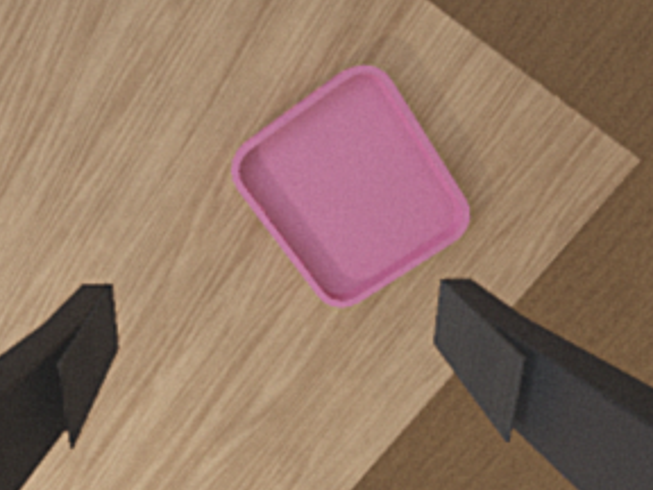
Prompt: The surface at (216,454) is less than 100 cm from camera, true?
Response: Yes.

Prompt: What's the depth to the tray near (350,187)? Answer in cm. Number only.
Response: 42.3

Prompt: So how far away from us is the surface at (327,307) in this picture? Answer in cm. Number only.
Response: 46.8

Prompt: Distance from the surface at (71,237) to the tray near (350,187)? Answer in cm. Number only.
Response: 28.3

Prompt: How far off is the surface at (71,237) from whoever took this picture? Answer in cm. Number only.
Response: 38.8

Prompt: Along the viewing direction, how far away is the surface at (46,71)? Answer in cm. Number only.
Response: 33.1

